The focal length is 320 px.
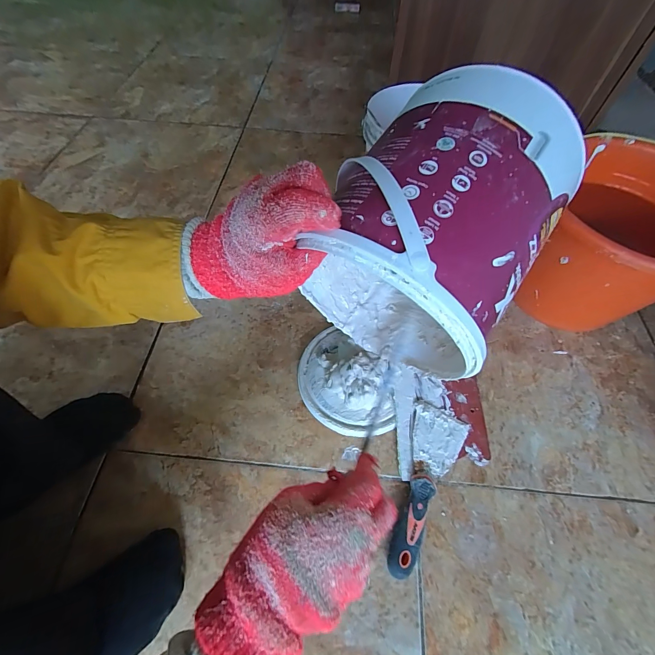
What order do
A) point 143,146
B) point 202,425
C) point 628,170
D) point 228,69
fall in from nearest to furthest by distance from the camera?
1. point 202,425
2. point 628,170
3. point 143,146
4. point 228,69

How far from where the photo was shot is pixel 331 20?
122.6 centimetres

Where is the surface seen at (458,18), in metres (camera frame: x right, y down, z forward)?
(0.218, -0.514, 0.539)

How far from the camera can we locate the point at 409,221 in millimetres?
193

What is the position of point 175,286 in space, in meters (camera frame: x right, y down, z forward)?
(-0.116, -0.031, 0.247)

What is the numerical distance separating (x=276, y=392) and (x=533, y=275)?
423 millimetres

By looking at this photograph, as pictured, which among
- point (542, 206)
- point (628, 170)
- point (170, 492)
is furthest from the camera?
point (628, 170)

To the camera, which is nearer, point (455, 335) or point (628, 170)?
point (455, 335)

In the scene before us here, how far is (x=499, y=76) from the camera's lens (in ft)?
0.764

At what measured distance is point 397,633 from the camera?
339 millimetres

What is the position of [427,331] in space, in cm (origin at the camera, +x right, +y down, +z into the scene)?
(10.6, 0.4, 34.2)

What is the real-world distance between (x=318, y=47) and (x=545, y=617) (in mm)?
1581

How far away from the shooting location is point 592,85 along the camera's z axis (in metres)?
0.557

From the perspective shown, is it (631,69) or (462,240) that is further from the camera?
(631,69)

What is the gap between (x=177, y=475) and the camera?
0.414 metres

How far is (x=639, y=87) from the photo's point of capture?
3.347ft

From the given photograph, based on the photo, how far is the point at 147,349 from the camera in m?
0.507

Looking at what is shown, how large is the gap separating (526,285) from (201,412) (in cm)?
52.7

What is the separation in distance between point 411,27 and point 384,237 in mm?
603

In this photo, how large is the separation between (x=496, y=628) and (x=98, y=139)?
1.183m

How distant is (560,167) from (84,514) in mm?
583

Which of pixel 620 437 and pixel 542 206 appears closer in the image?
pixel 542 206

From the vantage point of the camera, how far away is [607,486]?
0.416 meters
